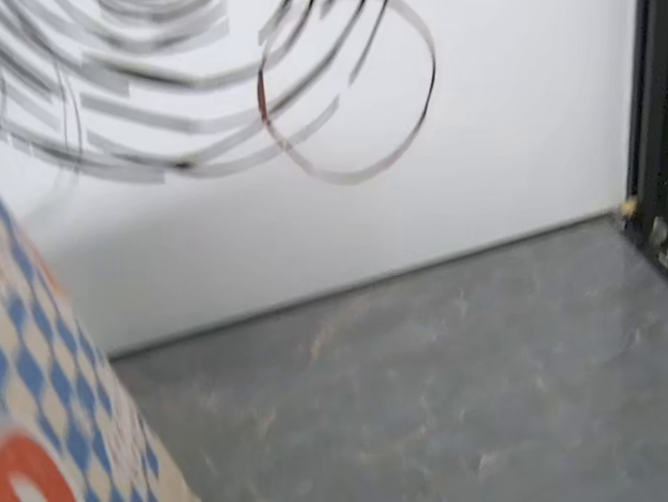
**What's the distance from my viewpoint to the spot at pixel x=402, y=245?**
The spot at pixel x=402, y=245 lies at roughly 20.5in from the camera.

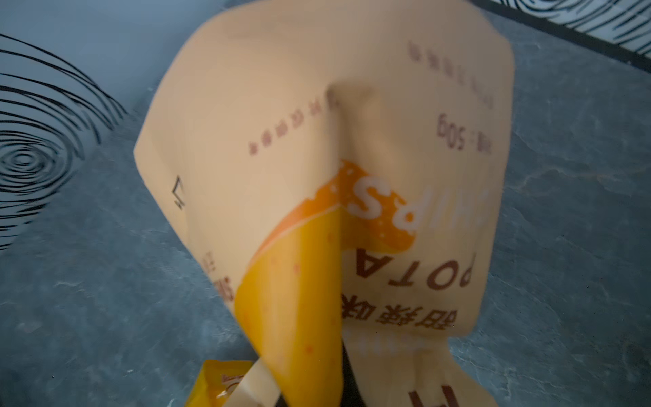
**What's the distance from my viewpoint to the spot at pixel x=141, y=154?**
The spot at pixel x=141, y=154 lies at roughly 3.7in from the camera.

